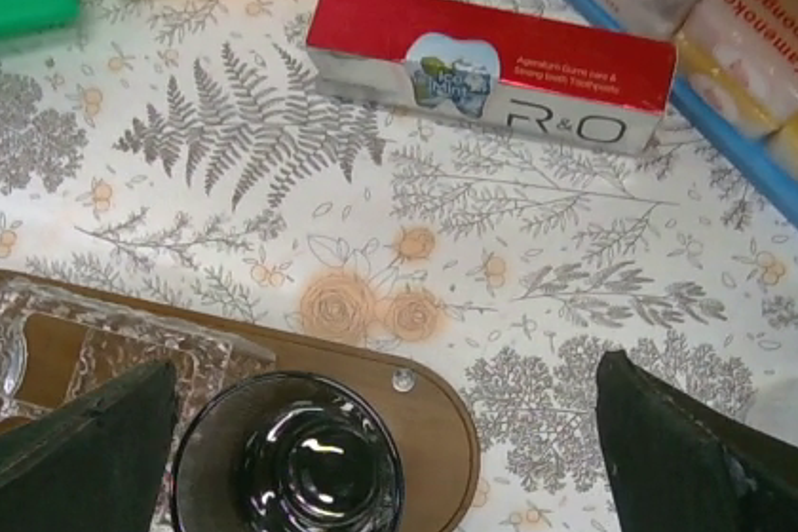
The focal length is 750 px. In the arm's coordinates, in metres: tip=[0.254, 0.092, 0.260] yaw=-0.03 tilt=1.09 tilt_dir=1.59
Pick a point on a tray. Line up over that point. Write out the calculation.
Tray: pixel (426, 418)
Going straight down, the gripper lands at: (428, 414)
Gap right in the image ~ -0.001 m
Gap up in the image ~ -0.002 m
Image right, in the arm's axes = (cos(yaw), sin(yaw)) = (cos(-0.03), sin(-0.03)) = (1.000, -0.030)
Image up, in the arm's axes = (-sin(yaw), cos(yaw)) = (0.030, 1.000)
Move = gap right * image right + gap up * image up = -0.001 * (1.000, -0.030) + (-0.002) * (0.030, 1.000) = (-0.001, -0.002) m
Target = tip + move = (0.254, 0.092) + (-0.001, -0.002) = (0.253, 0.090) m
Distance to move = sqrt((-0.001)**2 + (-0.002)**2) = 0.002 m
Lined up already (within 0.02 m)? 0.002 < 0.02, so yes
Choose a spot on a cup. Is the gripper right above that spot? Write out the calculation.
Cup: pixel (287, 475)
Going straight down, the gripper lands at: (428, 414)
Gap right in the image ~ -0.055 m
Gap up in the image ~ -0.027 m
Image right, in the arm's axes = (cos(yaw), sin(yaw)) = (cos(-0.03), sin(-0.03)) = (1.000, -0.030)
Image up, in the arm's axes = (-sin(yaw), cos(yaw)) = (0.030, 1.000)
Move = gap right * image right + gap up * image up = -0.055 * (1.000, -0.030) + (-0.027) * (0.030, 1.000) = (-0.056, -0.025) m
Target = tip + move = (0.254, 0.092) + (-0.056, -0.025) = (0.198, 0.067) m
Distance to move = sqrt((-0.056)**2 + (-0.025)**2) = 0.061 m
Lined up (within 0.02 m)? 0.061 >= 0.02, so no
